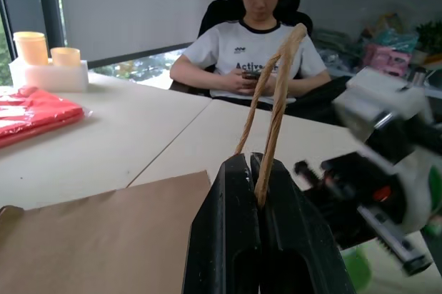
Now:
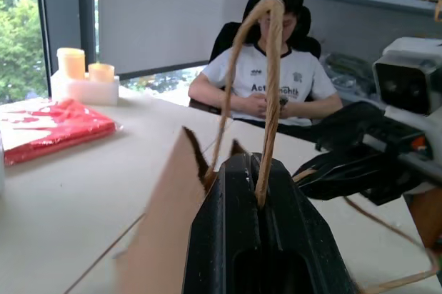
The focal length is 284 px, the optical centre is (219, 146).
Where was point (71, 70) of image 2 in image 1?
[30, 55]
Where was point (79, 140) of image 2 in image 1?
[43, 129]
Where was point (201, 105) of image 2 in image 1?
[181, 87]
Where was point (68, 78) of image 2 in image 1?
[27, 63]
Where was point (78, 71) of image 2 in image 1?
[40, 56]
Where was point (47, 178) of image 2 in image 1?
[5, 172]
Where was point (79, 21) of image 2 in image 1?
[41, 4]
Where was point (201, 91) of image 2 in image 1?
[183, 72]
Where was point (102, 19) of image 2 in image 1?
[66, 1]
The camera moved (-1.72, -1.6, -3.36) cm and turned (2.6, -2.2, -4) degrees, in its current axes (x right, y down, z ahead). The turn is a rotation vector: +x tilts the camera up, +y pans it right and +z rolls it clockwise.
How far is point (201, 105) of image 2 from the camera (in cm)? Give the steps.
Same point in image 1: (181, 87)
Lens distortion: small
Without the rotation = (181, 87) rotated by (-2.6, 2.2, 4) degrees = (196, 98)
Disparity in y = 98 - 105 = -7 px, too small to triangulate
Depth: about 111.5 cm
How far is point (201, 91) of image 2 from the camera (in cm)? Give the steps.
Same point in image 1: (183, 72)
Lens distortion: small
Without the rotation = (183, 72) rotated by (-2.6, 2.2, 4) degrees = (199, 84)
Disparity in y = 84 - 91 = -7 px, too small to triangulate
Depth: about 111.8 cm
